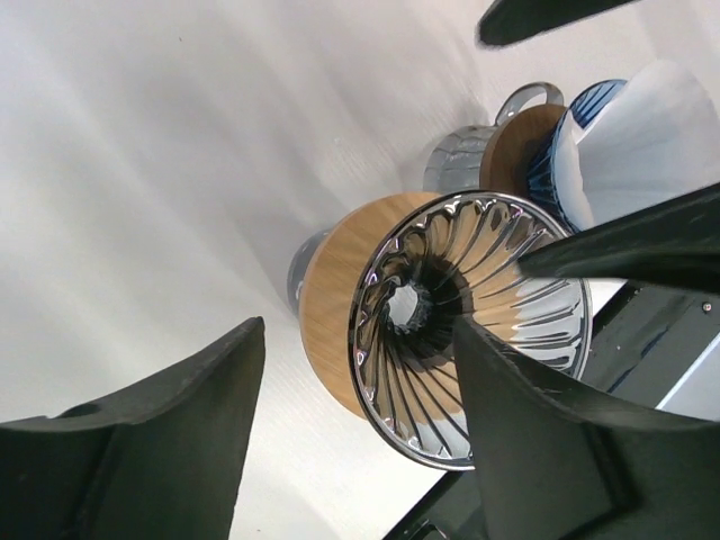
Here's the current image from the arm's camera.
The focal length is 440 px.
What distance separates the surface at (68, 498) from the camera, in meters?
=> Depth: 0.06 meters.
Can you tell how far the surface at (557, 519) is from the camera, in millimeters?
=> Estimated at 74 millimeters.
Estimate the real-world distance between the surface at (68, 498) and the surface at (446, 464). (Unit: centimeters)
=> About 14 centimeters, straight-line.
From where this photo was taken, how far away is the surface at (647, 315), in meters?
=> Looks like 0.47 meters.
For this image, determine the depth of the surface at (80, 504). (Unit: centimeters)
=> Roughly 6 centimeters.
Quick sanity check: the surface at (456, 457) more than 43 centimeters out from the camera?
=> Nope
